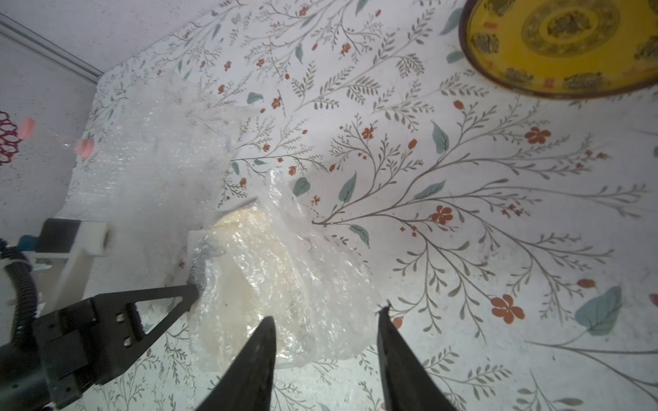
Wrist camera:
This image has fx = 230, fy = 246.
- In terms of distance to the camera, which is greater: the surface at [273, 326] or the surface at [431, 80]? Tell me briefly.
- Looks like the surface at [431, 80].
- In terms of distance to the camera, which is greater: the surface at [355, 164] or the surface at [213, 211]? Tell me briefly.
- Looks like the surface at [213, 211].
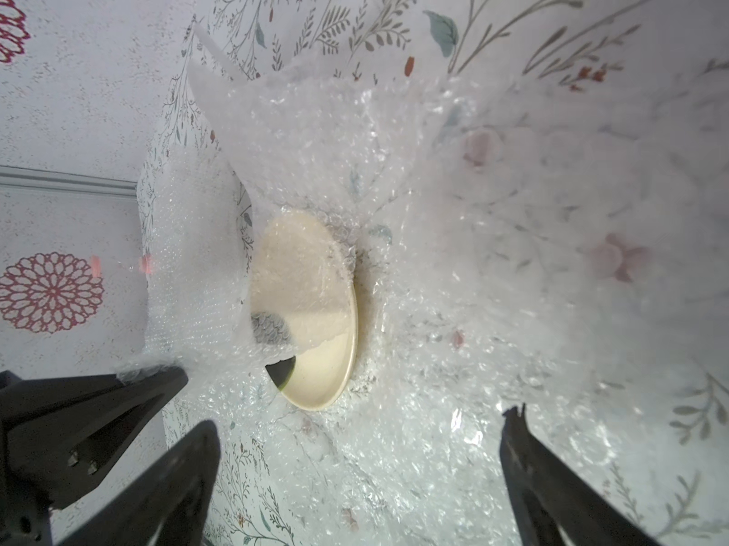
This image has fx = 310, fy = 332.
- In terms of distance to the camera, which is greater: the surface at [90, 529] or the surface at [569, 207]? Tell me briefly.
- Looks like the surface at [569, 207].
- In terms of distance to the camera, which is greater: the surface at [687, 296] or the surface at [544, 467]? Tell me briefly.
- Looks like the surface at [687, 296].
